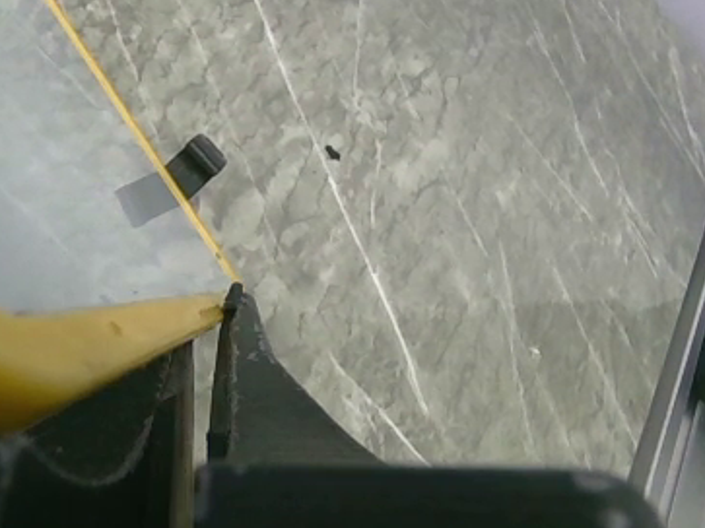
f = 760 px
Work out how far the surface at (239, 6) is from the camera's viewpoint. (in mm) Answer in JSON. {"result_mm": 310}
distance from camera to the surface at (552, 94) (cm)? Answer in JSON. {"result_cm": 46.8}
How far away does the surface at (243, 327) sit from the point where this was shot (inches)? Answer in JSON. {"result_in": 4.8}
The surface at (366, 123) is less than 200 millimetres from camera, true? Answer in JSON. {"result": false}
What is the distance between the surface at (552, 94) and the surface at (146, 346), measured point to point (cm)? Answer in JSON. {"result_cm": 40.8}
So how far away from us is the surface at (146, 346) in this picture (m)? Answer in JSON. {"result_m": 0.105}
